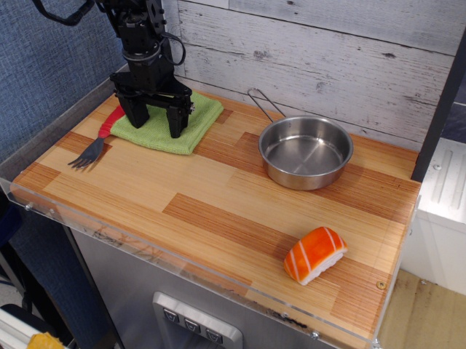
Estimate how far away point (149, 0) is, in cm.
40.6
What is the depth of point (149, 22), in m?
0.435
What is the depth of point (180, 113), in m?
0.492
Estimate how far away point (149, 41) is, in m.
0.438
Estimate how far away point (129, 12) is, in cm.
44.0
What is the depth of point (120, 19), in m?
0.433
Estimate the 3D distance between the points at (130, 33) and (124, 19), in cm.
1.6
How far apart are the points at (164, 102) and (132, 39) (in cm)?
8.3
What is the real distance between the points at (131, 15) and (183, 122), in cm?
13.9
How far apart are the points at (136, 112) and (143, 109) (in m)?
0.016
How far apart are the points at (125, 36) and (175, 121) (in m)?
0.108
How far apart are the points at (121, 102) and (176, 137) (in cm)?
7.4
